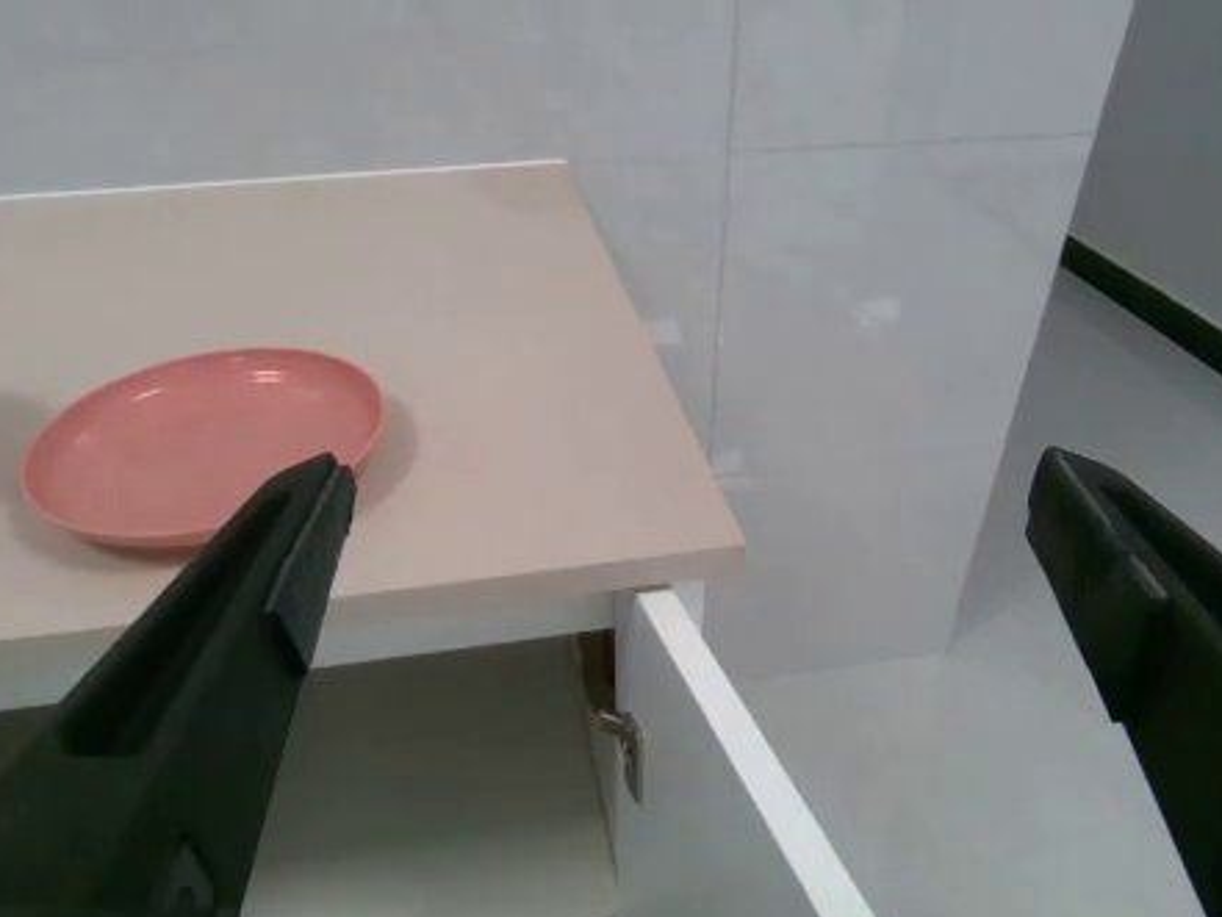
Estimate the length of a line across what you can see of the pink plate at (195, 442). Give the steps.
Real size ≈ 16.4 cm
Endpoints: (46, 516), (352, 366)
Size in the image = sqrt((352 - 46)^2 + (516 - 366)^2) = 341 px
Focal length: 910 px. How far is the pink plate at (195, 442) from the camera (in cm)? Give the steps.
Distance from the camera = focal length * real size / size in the image = 910 * 16.4 / 341 = 43.8 cm
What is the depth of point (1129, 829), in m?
1.102
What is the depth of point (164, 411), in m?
0.492
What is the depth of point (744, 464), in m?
1.159
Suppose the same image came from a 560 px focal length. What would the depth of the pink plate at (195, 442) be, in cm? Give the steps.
Distance from the camera = focal length * real size / size in the image = 560 * 16.4 / 341 = 26.9 cm
